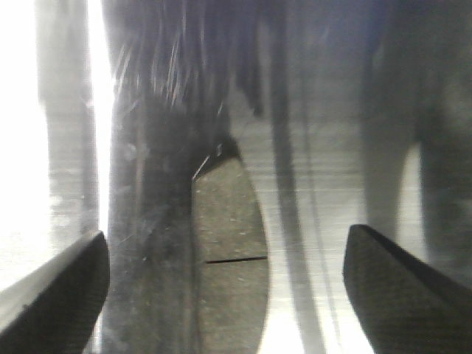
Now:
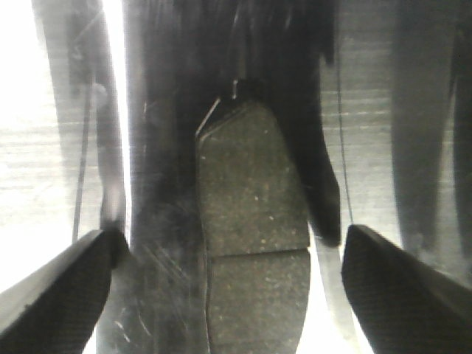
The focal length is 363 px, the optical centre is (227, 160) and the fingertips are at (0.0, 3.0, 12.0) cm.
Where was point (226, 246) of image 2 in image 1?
[211, 254]
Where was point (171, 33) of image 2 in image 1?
[180, 116]
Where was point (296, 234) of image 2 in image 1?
[259, 246]
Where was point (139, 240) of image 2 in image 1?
[148, 253]
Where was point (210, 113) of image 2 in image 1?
[203, 164]
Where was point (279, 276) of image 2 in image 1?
[248, 277]
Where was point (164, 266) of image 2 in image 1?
[165, 274]
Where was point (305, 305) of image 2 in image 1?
[266, 300]
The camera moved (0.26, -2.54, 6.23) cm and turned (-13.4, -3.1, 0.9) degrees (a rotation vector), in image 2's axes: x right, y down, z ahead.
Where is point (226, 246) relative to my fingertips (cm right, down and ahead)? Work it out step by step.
In image 1: (211, 254)
Lens distortion: small
With the camera's turn undone = (211, 254) rotated by (13.4, 3.1, -0.9) degrees = (232, 167)
Disparity in y = 167 − 246 = -79 px
Pixels from centre = 167 − 160 = 7 px
Depth = (focal length × move down − pixels from centre × move ahead) ÷ disparity = (363 × (-2.54) − 7 × 6.23) ÷ (-79) = (-922.02 − 43.61) ÷ (-79) = -965.63 ÷ (-79) = 12.2 cm
Right of the camera = (x − centre x) × depth ÷ focal length = (226 − 227) × 12.2 ÷ 363 = 0.0 cm
Down from the camera = (y − centre y) × depth ÷ focal length = (246 − 160) × 12.2 ÷ 363 = 2.9 cm
From the fingertips = (right, down, depth) − fingertips = (0.0, 2.9, 12.2) − (0.0, 3.0, 12.0) = (0.0, -0.1, 0.2) cm
Would the fingertips close on that exact spot? yes
